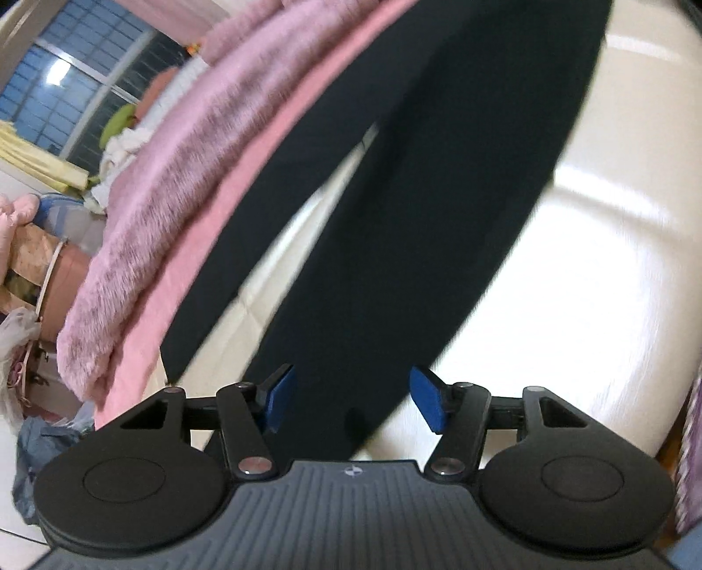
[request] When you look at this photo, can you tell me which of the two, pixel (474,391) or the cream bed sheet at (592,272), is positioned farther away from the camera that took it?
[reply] The cream bed sheet at (592,272) is further.
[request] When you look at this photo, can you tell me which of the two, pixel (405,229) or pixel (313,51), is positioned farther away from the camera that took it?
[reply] Pixel (313,51) is further.
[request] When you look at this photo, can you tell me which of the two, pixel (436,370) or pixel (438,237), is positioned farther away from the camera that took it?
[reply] Pixel (438,237) is further.
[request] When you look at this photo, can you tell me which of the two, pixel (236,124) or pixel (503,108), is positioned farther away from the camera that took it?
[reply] Pixel (236,124) is further.
